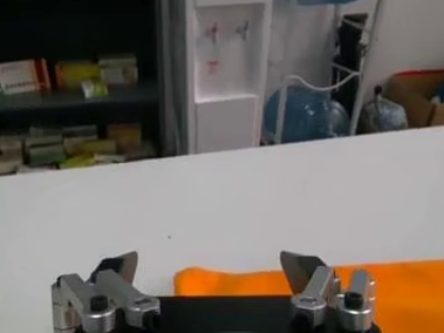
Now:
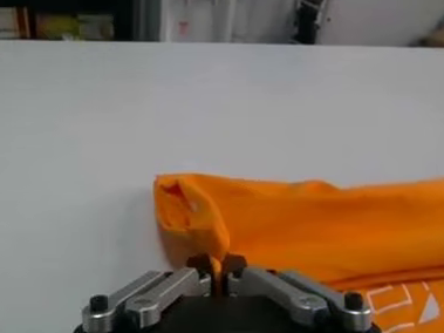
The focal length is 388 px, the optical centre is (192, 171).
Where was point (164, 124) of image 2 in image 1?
out of view
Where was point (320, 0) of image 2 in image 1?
[364, 18]
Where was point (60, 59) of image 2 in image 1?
[46, 212]
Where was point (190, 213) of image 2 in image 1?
out of view
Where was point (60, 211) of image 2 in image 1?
out of view
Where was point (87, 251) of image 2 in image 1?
out of view
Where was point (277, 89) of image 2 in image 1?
[370, 251]
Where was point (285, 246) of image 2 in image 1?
out of view
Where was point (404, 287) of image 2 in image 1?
out of view
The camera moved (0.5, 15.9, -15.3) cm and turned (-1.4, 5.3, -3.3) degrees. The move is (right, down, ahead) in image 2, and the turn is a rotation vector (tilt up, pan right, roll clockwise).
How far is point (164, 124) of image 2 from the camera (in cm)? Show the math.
In image 1: out of view, so can't triangulate
Estimated depth ≈ 36.5 cm
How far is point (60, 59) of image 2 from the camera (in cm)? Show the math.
In image 1: (46, 212)
Lens distortion: small
Without the rotation = (46, 212) rotated by (1.4, -5.3, 3.3) degrees = (2, 194)
Parallax in y = 194 - 59 = 135 px
Pixels from centre = 194 - 171 = 23 px
Depth = (focal length × move down - pixels from centre × move ahead) / parallax = (388 × 15.9 - 23 × (-15.3)) / 135 = (6169.2 - (-351.9)) / 135 = 6521.1 / 135 = 48.3 cm
